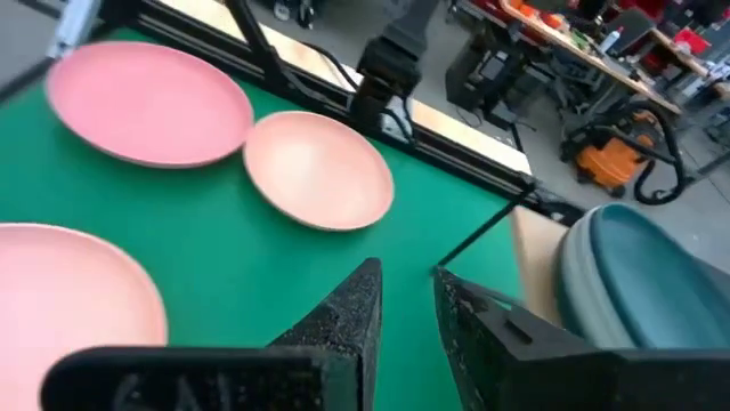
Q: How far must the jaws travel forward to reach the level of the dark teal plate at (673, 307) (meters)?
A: 0.143
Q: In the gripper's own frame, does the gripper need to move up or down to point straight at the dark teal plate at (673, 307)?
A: down
